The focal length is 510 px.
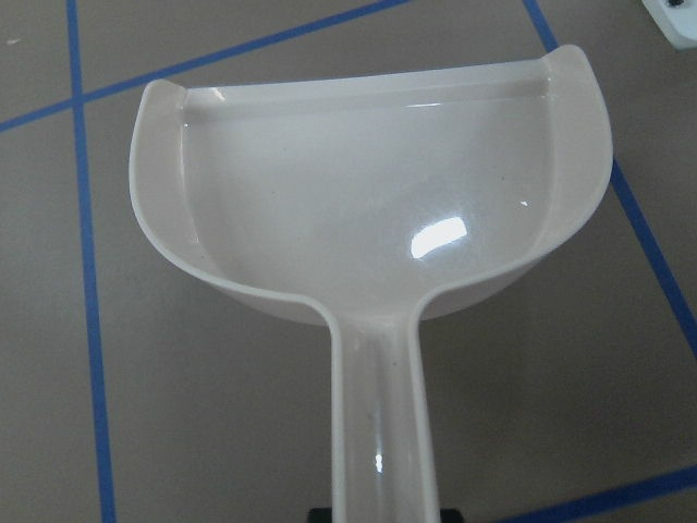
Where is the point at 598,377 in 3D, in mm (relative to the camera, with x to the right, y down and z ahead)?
(159, 72, 322)

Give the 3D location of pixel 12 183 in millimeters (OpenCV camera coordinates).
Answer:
(-286, -69, 429)

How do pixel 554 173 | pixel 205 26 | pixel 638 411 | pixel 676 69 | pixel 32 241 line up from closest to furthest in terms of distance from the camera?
pixel 554 173, pixel 638 411, pixel 676 69, pixel 32 241, pixel 205 26

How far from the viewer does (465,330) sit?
0.340 metres

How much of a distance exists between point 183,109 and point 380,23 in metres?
0.227

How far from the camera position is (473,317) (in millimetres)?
342

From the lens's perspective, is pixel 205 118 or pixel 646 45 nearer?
pixel 205 118

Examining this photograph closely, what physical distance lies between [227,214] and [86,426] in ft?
0.684

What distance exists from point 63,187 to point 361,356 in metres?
0.359

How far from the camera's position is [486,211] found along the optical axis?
280 mm

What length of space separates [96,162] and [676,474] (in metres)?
0.474

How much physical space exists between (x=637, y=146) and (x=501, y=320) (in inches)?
6.47

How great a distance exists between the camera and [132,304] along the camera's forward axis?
0.380 meters

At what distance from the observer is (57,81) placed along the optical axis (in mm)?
456

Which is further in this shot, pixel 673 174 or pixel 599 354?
pixel 673 174

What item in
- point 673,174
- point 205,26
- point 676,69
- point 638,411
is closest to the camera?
point 638,411

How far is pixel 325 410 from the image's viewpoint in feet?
1.108

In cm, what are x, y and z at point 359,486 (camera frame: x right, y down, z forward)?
(0.3, 6.6, 15.1)

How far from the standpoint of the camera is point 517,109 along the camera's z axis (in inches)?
11.50

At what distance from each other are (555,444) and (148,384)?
0.275m

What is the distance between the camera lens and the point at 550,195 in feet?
0.875

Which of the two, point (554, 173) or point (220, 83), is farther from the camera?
point (220, 83)

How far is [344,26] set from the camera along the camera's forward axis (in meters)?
0.432
